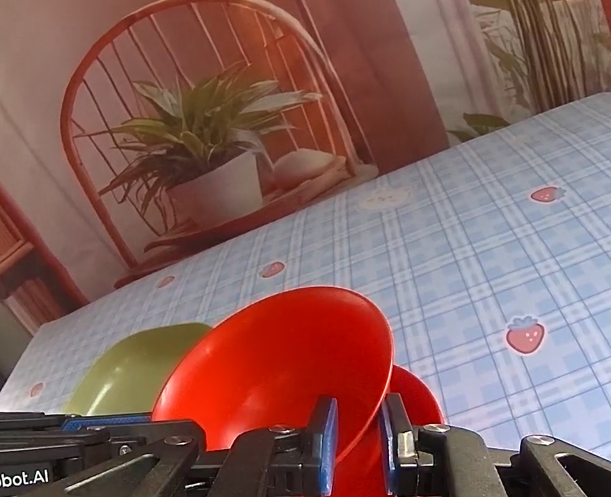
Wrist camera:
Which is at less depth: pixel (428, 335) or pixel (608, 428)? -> pixel (608, 428)
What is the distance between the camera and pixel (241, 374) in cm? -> 21.0
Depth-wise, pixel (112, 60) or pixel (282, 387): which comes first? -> pixel (282, 387)
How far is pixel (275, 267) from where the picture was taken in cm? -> 49.2
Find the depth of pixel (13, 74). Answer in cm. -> 59.4
